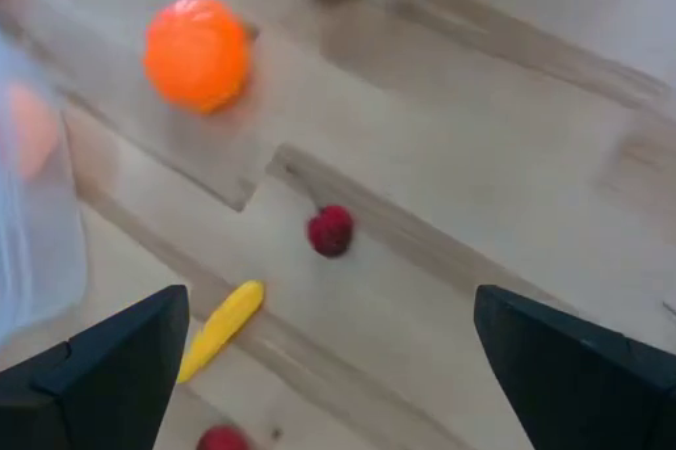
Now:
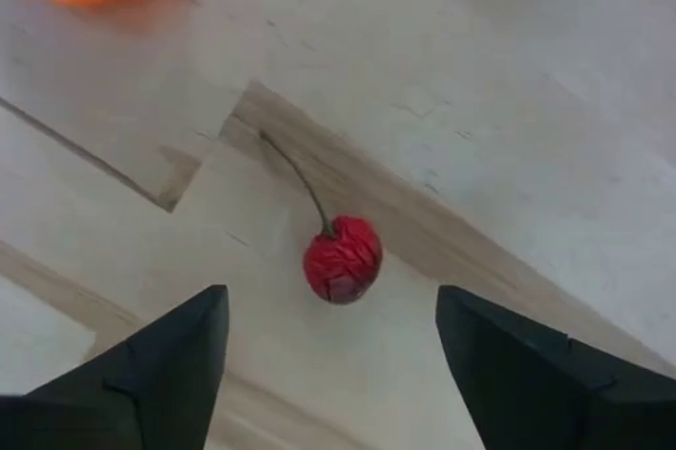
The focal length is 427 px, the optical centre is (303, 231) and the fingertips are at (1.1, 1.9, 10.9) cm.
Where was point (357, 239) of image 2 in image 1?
[333, 216]
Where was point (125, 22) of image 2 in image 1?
[223, 118]
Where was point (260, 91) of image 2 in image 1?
[287, 146]
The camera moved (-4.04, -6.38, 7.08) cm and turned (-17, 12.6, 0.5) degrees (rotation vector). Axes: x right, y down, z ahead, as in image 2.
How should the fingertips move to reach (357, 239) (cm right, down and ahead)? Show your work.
Same point in image 1: (333, 216)
Lens distortion: small
With the camera's turn undone = (333, 216) rotated by (17, -12.6, -0.5) degrees = (236, 83)
Shift in y = 83 - 239 = -156 px
Pixels from centre = 83 - 231 = -148 px
Depth = (focal length * move down - pixels from centre * move ahead) / shift = (427 * (-6.38) - (-148) * 7.08) / (-156) = (-2724.26 - (-1047.84)) / (-156) = -1676.42 / (-156) = 10.7 cm
Right of the camera = (x - centre x) * depth / focal length = (357 - 303) * 10.7 / 427 = 1.4 cm
Down from the camera = (y - centre y) * depth / focal length = (239 - 231) * 10.7 / 427 = 0.2 cm
Offset = (right, down, depth) - fingertips = (1.4, 0.2, 10.7) - (1.1, 1.9, 10.9) = (0.3, -1.7, -0.2) cm
Between the fingers? maybe
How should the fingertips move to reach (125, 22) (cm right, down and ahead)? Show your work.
Same point in image 1: (223, 118)
Lens distortion: small
With the camera's turn undone = (223, 118) rotated by (17, -12.6, -0.5) degrees = (97, -49)
Shift in y = -49 - 22 = -71 px
Pixels from centre = -49 - 231 = -280 px
Depth = (focal length * move down - pixels from centre * move ahead) / shift = (427 * (-6.38) - (-280) * 7.08) / (-71) = (-2724.26 - (-1982.4)) / (-71) = -741.86 / (-71) = 10.4 cm
Right of the camera = (x - centre x) * depth / focal length = (125 - 303) * 10.4 / 427 = -4.3 cm
Down from the camera = (y - centre y) * depth / focal length = (22 - 231) * 10.4 / 427 = -5.1 cm
Offset = (right, down, depth) - fingertips = (-4.3, -5.1, 10.4) - (1.1, 1.9, 10.9) = (-5.4, -7.0, -0.5) cm
Between the fingers? no
